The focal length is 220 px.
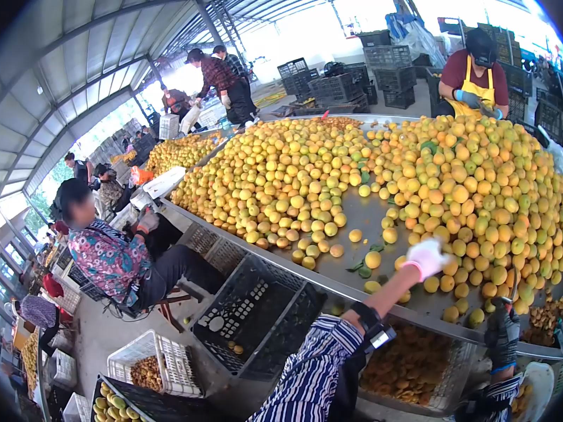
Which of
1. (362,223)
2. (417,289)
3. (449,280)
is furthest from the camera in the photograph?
(362,223)

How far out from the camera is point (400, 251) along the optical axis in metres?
0.579

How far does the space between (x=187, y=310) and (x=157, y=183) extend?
3.342 ft

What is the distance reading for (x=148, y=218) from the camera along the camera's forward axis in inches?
36.40

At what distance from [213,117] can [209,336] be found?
11.525 feet

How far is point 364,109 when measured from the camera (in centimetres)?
217.2

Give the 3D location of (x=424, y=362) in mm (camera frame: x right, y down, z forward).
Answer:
(513, 537, 501)

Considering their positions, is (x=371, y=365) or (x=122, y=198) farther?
(x=122, y=198)

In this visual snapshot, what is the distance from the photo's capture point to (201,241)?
1389 mm

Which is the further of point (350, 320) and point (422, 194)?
point (422, 194)

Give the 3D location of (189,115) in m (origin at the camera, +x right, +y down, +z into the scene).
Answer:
(-1.114, -1.167, 2.279)

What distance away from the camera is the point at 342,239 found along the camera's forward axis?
69.6cm

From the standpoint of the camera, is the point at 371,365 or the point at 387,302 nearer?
the point at 387,302

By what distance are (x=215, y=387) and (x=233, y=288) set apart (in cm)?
55.3

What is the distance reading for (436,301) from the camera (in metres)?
0.418

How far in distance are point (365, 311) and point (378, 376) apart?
19.75 inches

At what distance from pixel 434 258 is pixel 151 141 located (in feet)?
13.545

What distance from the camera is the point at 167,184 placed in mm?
1493

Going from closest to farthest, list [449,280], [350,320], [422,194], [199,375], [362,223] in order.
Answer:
[350,320] < [449,280] < [422,194] < [362,223] < [199,375]

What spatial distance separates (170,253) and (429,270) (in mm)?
896

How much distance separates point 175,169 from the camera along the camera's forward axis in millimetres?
1628

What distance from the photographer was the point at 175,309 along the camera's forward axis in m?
1.208

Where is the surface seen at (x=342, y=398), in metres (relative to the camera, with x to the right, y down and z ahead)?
(0.126, 0.387, 0.307)
